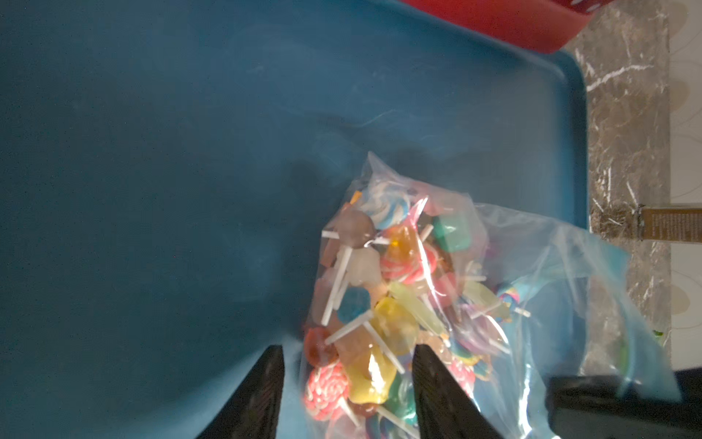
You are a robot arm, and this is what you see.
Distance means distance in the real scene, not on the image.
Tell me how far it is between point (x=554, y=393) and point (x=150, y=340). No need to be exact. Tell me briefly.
roughly 156 mm
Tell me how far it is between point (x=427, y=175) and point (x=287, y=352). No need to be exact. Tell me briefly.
roughly 113 mm
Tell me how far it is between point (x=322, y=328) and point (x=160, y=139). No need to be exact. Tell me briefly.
roughly 87 mm
